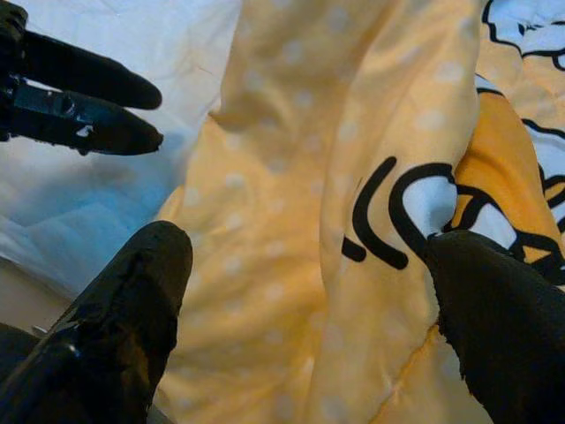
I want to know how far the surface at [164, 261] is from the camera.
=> The surface at [164, 261] appears at a camera distance of 8.1 centimeters.
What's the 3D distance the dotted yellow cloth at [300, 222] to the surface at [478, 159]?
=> The segment joining the dotted yellow cloth at [300, 222] and the surface at [478, 159] has a length of 9.2 centimeters.
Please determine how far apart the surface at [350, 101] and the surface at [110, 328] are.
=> The 3D distance between the surface at [350, 101] and the surface at [110, 328] comes to 14.5 centimeters.
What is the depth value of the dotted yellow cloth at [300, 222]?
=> Seen from the camera, the dotted yellow cloth at [300, 222] lies at a depth of 19.8 centimeters.
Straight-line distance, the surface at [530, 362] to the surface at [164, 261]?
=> From the surface at [530, 362] to the surface at [164, 261] it is 7.3 centimeters.
